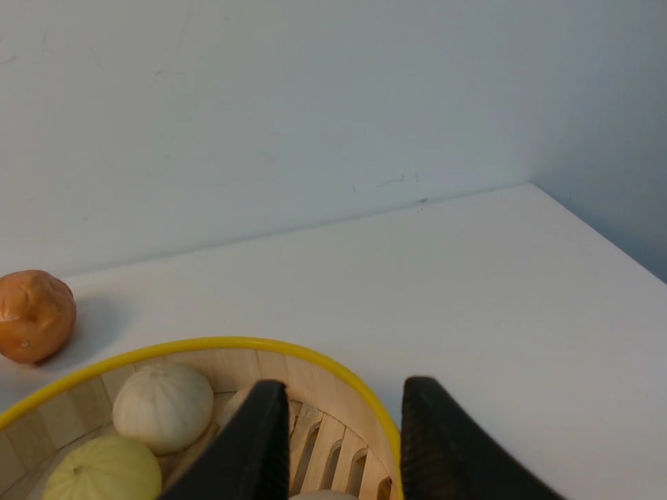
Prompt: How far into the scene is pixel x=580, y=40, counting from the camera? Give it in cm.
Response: Its depth is about 57 cm.

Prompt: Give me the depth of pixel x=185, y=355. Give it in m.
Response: It's about 0.37 m away.

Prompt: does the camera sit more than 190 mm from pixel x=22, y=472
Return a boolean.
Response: true

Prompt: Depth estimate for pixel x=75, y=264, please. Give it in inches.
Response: Approximately 23 in.

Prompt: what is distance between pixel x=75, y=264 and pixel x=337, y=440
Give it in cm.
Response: Just about 36 cm.

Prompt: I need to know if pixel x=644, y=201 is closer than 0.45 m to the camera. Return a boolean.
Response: false

